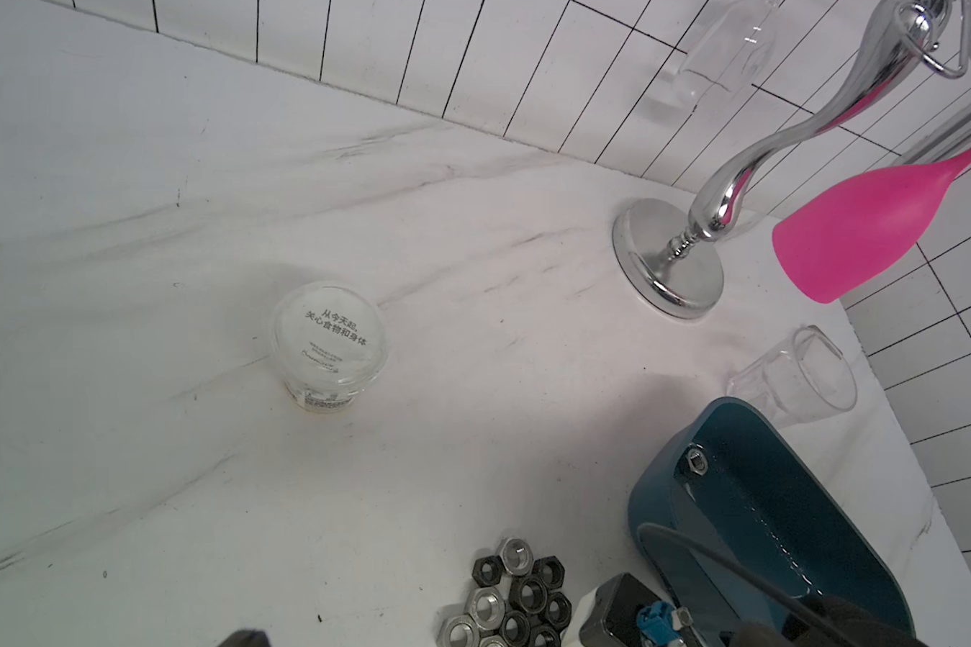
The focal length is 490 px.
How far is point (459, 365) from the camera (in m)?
0.394
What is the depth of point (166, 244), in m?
0.333
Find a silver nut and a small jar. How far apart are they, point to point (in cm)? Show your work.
Silver nut: at (457, 640), depth ≈ 30.6 cm
Small jar: at (327, 322), depth ≈ 29.6 cm
Offset in the image plane ≈ 20.3 cm
Depth offset = 30.6 - 29.6 = 1.0 cm
Distance = sqrt(offset in the image plane^2 + depth offset^2) = sqrt(20.3^2 + 1.0^2) = 20.3 cm
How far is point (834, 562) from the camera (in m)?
0.433
